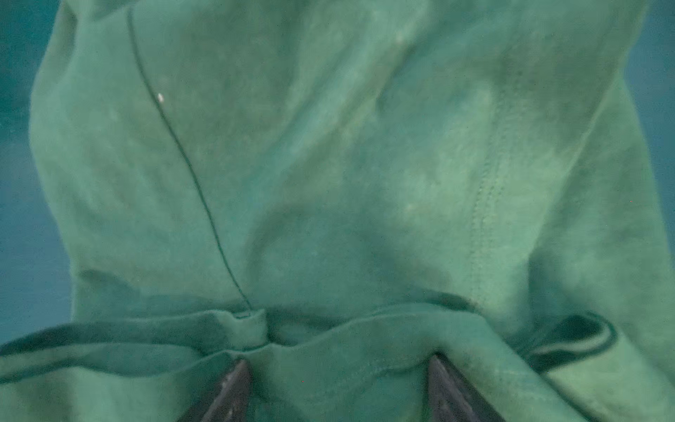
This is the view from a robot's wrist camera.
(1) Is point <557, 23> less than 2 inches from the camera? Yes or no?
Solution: no
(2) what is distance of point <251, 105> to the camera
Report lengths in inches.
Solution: 3.7 inches, roughly.
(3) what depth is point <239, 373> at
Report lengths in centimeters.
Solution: Maybe 8.4 centimeters.
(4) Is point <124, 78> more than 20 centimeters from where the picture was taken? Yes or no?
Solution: no
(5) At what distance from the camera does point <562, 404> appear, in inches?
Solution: 3.3 inches, roughly.
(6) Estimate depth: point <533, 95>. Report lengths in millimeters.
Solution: The depth is 80 millimeters.
